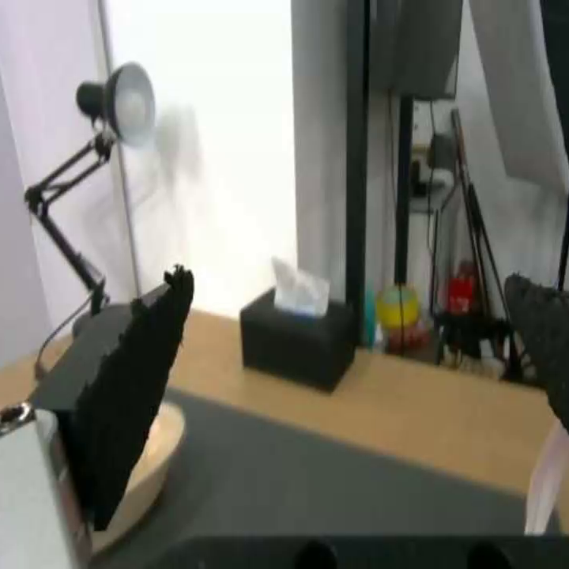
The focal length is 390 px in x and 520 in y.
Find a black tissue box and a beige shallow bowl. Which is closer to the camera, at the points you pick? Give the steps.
Black tissue box: at (308, 350), depth ≈ 70.3 cm
Beige shallow bowl: at (168, 427), depth ≈ 53.8 cm
Comparison: 53.8 < 70.3
Answer: beige shallow bowl
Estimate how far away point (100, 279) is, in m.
0.92
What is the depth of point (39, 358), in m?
0.81
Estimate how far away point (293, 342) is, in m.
0.71
